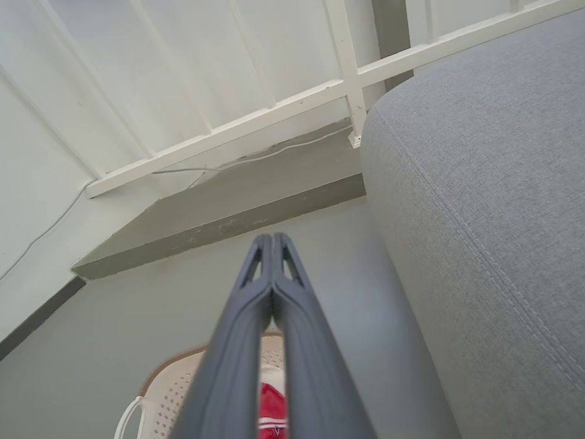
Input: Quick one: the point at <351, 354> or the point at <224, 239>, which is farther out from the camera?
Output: the point at <224, 239>
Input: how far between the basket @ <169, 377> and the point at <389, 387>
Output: 34.1 cm
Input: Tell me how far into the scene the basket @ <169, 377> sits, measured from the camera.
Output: 45.7 cm
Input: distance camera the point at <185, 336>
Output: 66.1 cm
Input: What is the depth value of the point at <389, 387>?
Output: 46.5 cm
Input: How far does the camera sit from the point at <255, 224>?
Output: 83.8 cm
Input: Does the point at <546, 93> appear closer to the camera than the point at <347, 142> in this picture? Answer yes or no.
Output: yes
